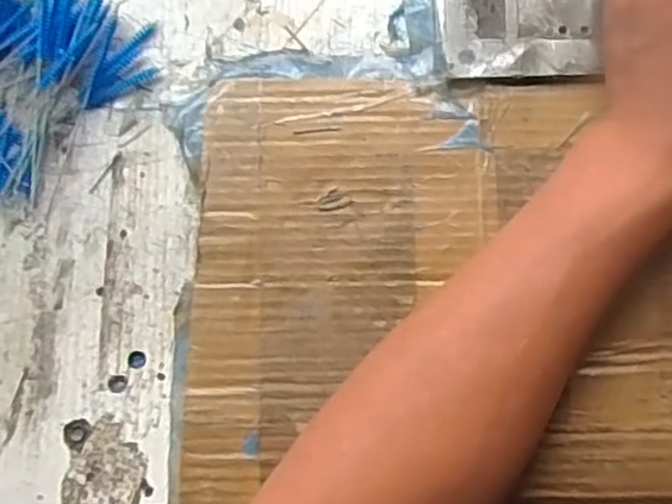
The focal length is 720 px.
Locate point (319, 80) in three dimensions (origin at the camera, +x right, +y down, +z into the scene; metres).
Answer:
(-0.007, -0.097, 0.395)

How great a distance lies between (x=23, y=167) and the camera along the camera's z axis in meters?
0.404

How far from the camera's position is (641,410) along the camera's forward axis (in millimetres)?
345

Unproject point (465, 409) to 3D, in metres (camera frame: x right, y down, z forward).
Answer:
(0.054, 0.062, 0.295)

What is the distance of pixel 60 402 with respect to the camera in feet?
1.274

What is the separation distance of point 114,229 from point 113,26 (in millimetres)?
116

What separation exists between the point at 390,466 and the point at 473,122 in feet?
0.606

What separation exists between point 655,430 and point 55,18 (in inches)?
14.99

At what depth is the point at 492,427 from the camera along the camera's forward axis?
0.971 ft

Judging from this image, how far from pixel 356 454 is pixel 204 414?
0.108 metres

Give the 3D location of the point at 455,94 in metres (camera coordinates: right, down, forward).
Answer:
(0.067, -0.087, 0.380)

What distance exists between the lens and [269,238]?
38.5 centimetres

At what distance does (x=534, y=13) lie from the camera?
377 millimetres

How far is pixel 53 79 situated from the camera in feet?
1.332

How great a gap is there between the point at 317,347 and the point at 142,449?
9.8 centimetres

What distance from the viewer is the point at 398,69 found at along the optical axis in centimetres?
39.3

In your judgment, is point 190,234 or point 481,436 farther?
point 190,234

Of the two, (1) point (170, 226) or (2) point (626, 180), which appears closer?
(2) point (626, 180)

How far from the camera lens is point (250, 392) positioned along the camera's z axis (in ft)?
1.228

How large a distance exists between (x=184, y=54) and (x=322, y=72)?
3.20 inches
